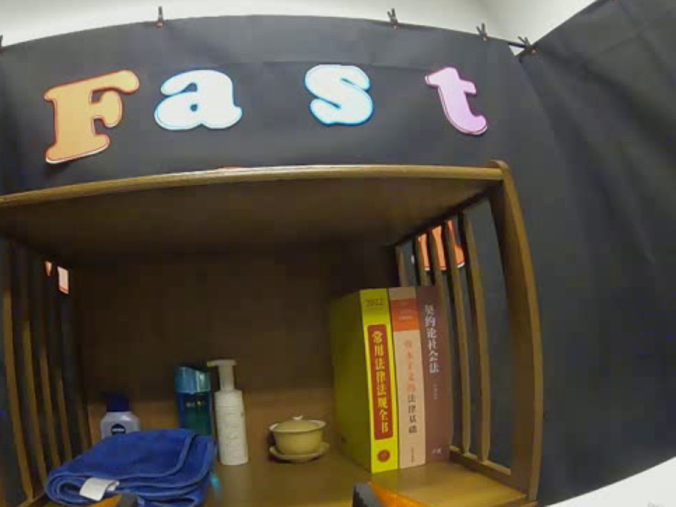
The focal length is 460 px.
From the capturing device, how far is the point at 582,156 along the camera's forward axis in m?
1.49

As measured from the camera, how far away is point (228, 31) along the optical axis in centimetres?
131.6

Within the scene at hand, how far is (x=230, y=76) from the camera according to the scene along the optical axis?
4.110 feet

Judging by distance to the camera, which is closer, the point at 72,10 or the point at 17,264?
the point at 17,264

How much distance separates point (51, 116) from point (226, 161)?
54.3cm

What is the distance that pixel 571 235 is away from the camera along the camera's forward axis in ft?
4.48

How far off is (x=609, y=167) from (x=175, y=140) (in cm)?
142.3

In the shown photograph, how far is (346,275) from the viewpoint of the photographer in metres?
0.77

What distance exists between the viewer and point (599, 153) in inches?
56.67

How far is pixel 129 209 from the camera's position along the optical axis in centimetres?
42.8

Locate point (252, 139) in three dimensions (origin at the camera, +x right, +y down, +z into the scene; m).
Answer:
(-0.217, -0.360, 1.199)

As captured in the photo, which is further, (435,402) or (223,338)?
(223,338)

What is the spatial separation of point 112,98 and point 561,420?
5.456ft

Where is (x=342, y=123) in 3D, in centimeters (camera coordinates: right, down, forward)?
(2.6, -43.2, 129.2)

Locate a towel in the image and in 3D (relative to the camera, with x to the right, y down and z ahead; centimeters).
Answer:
[130,469], at (-21.8, 26.8, 40.7)

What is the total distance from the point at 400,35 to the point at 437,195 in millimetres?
1306

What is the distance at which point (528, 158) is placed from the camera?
1447 millimetres
